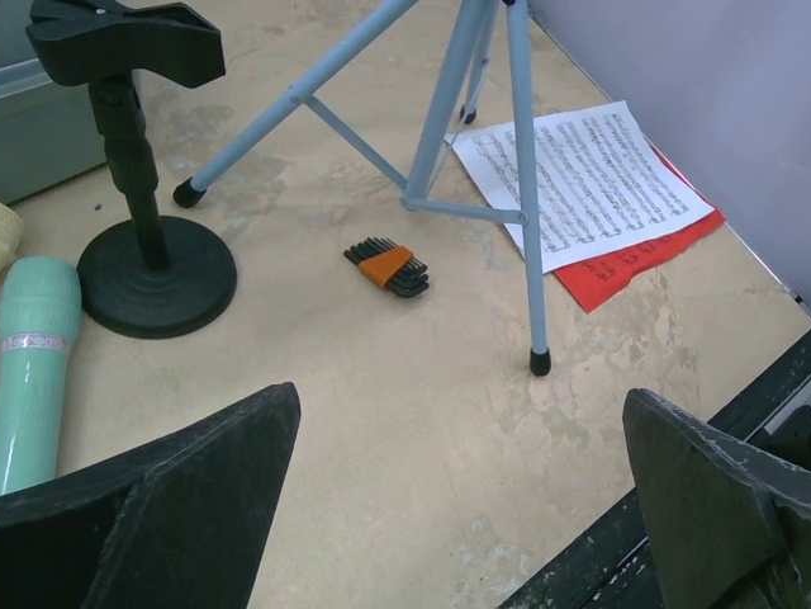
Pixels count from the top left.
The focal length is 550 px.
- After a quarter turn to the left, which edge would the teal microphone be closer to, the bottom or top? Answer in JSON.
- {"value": "bottom"}
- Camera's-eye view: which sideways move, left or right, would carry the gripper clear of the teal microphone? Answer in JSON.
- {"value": "right"}
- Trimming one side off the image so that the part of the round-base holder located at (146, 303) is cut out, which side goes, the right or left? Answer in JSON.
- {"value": "left"}
